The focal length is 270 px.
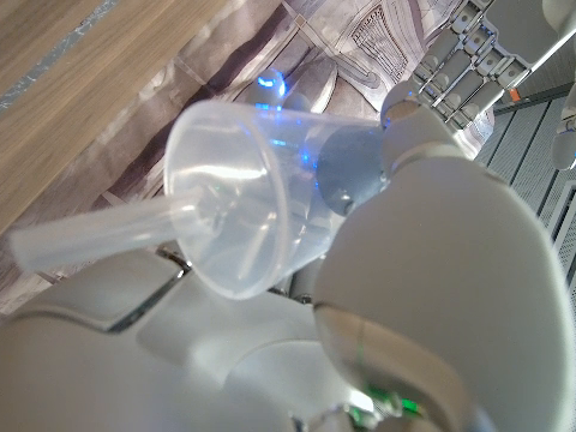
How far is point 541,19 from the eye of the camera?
21.3 centimetres

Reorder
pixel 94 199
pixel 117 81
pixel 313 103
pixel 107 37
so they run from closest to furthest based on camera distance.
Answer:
pixel 107 37, pixel 117 81, pixel 94 199, pixel 313 103

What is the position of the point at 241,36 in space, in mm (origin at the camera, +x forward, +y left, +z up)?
(609, 102, 366)

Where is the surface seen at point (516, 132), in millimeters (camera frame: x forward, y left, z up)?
(1789, -1525, 512)

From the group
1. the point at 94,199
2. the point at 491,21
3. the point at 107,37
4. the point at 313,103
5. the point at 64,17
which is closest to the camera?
the point at 491,21

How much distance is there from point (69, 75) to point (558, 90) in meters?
2.492

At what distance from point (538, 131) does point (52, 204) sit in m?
2.361

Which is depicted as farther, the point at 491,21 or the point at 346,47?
the point at 346,47

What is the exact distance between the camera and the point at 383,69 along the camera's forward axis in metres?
0.759

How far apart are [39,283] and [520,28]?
744mm

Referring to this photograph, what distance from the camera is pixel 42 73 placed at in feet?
0.937

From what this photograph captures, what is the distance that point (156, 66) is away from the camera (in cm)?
52.2

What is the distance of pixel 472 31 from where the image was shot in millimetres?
238

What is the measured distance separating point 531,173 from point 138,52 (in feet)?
6.484

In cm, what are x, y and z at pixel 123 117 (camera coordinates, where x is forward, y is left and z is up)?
(52.5, 31.6, 17.5)

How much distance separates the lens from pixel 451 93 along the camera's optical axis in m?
0.255

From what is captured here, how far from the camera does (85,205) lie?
19.30 inches

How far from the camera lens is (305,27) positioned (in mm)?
691

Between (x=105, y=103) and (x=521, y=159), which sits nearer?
(x=105, y=103)

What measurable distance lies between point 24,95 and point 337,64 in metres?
0.629

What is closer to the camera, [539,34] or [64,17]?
[539,34]

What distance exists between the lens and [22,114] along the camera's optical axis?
0.302 m

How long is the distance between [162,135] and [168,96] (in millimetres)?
79
